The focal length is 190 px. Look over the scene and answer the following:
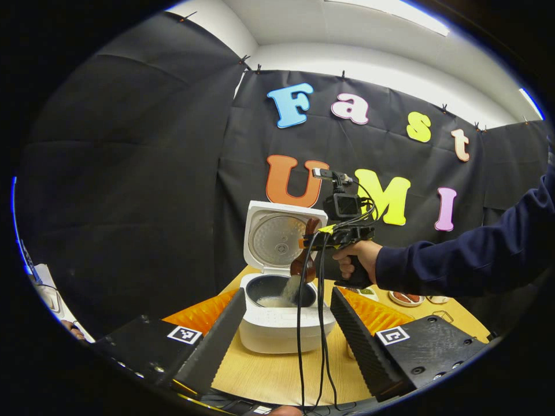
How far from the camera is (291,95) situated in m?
0.844

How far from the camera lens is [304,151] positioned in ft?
2.862

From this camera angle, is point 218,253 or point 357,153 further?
point 218,253

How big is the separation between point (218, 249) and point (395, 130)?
1.219 m

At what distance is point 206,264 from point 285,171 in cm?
68.3

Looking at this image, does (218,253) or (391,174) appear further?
(218,253)

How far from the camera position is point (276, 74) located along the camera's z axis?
0.832 meters

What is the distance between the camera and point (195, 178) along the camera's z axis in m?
0.790

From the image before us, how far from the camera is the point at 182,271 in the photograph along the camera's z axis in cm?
76.2

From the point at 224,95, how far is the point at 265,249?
0.903m

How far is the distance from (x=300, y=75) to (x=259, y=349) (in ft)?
4.411

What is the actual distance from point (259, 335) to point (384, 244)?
0.835 m

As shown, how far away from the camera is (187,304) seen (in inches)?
30.27

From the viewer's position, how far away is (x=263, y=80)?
2.788 feet

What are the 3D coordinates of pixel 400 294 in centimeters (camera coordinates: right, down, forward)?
(54.2, 44.5, 60.6)

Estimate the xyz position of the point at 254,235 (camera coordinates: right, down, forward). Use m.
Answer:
(-0.063, 0.085, 0.498)

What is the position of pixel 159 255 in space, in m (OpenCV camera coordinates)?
(-0.521, 0.226, 0.665)

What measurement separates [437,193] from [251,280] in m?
1.053

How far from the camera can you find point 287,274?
53.1cm

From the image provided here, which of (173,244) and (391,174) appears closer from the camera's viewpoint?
(173,244)

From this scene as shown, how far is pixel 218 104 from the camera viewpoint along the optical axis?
787mm
